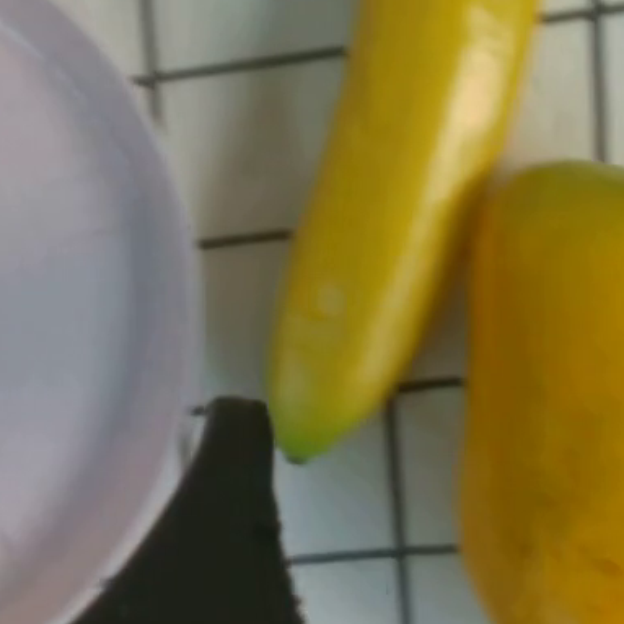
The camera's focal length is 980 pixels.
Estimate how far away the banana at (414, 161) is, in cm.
19.8
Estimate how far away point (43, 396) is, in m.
0.235
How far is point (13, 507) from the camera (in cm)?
23.8
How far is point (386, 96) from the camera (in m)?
0.196
